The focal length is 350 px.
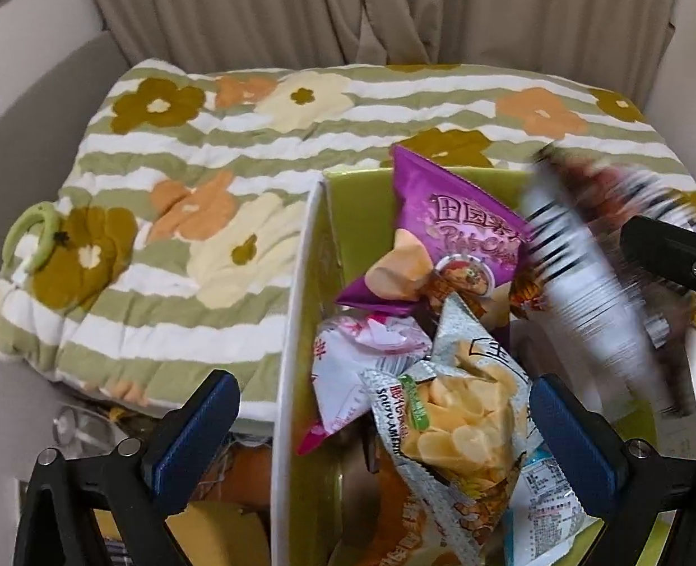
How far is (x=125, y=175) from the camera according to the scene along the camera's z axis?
2.389 feet

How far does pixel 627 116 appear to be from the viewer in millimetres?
809

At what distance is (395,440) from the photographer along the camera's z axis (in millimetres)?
154

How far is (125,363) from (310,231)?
0.558 metres

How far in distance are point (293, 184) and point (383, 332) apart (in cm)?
61.9

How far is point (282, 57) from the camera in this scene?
1.102 metres

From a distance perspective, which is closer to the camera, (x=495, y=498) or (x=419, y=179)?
(x=495, y=498)

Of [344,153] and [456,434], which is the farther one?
[344,153]

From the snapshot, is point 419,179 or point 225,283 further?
point 225,283

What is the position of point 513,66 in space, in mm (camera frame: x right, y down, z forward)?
(583, -798, 977)

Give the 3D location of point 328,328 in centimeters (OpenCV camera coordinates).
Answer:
(-1.3, 2.8, 21.5)

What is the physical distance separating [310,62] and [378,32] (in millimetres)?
290

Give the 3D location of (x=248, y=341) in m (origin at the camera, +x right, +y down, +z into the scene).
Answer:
(-0.168, 0.097, 0.561)

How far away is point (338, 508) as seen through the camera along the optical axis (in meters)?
0.232

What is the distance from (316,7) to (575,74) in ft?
3.229

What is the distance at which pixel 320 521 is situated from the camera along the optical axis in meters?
0.188

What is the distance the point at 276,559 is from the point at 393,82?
1105 millimetres

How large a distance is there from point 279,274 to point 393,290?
1.429 feet

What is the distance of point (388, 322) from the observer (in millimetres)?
206

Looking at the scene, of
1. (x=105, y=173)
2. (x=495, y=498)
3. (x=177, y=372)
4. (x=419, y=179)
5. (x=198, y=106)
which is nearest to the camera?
(x=495, y=498)

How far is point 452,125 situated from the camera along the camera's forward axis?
80.2 centimetres

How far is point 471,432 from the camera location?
0.147 m

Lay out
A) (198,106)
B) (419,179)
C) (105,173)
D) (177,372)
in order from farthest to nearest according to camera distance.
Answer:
(198,106)
(105,173)
(177,372)
(419,179)
